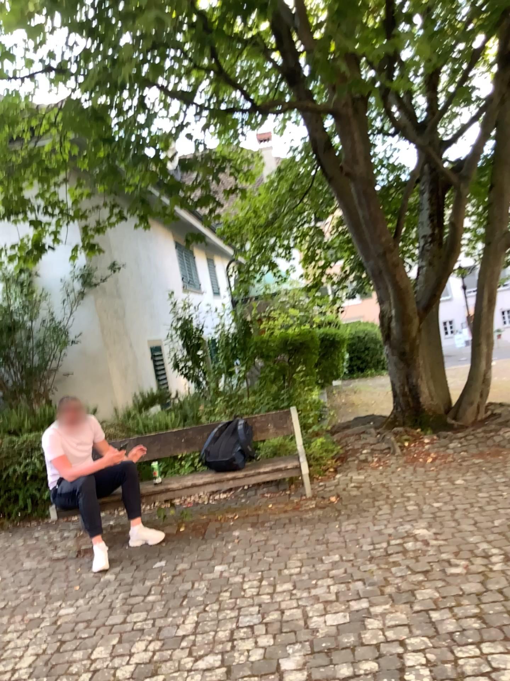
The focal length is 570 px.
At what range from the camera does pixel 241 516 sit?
4695 mm

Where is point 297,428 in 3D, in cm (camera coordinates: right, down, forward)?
(36, 79, 469)

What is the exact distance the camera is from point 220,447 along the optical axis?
461 cm

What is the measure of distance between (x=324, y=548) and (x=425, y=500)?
1.04 m

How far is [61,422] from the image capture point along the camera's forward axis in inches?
163

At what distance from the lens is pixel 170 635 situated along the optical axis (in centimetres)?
279

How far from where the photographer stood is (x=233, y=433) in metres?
4.68

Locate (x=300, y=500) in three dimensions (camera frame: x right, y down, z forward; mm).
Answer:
(398, 1428, 4836)

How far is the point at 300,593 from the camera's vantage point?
9.92 feet

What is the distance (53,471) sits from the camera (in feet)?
13.5

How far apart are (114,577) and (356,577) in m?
1.62

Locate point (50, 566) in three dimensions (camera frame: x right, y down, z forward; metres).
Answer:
(-1.51, 1.73, 4.18)

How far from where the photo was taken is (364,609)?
108 inches

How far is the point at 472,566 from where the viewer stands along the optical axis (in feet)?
9.94

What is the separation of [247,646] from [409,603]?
2.64 ft
